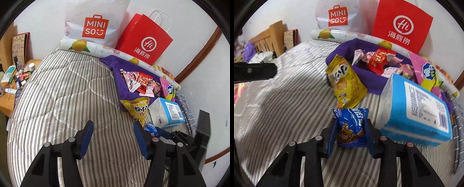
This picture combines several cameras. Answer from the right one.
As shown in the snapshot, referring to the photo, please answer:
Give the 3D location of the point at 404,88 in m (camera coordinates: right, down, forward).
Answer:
(0.076, -0.008, 0.108)

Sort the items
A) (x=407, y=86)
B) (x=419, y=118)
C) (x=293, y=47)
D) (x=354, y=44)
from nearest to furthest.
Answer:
(x=419, y=118) < (x=407, y=86) < (x=354, y=44) < (x=293, y=47)

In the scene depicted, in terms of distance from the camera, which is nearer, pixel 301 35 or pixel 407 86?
pixel 407 86

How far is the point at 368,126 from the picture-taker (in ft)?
0.315

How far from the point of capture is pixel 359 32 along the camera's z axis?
318mm

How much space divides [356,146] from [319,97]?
0.102m

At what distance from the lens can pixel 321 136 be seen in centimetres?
7.6

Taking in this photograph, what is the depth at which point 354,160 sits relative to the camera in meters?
0.094

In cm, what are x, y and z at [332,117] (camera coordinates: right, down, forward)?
(-2.5, 3.7, 13.2)

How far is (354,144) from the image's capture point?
99mm

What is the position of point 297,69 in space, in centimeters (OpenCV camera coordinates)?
(-13.3, -6.1, 19.8)

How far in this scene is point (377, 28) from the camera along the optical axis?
0.285 meters

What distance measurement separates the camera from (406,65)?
0.187 meters

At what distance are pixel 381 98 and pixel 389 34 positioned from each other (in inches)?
11.92

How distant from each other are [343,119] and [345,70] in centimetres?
6.6

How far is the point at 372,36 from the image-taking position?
28.1 cm

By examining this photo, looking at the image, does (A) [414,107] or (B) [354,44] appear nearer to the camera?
(A) [414,107]

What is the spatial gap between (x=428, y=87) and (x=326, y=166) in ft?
0.730

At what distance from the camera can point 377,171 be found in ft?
0.277

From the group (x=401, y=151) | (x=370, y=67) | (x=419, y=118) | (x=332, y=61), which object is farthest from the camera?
(x=370, y=67)

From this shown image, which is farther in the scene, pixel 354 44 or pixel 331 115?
pixel 354 44

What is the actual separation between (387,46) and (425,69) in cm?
19.0

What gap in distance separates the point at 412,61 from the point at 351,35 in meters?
0.240
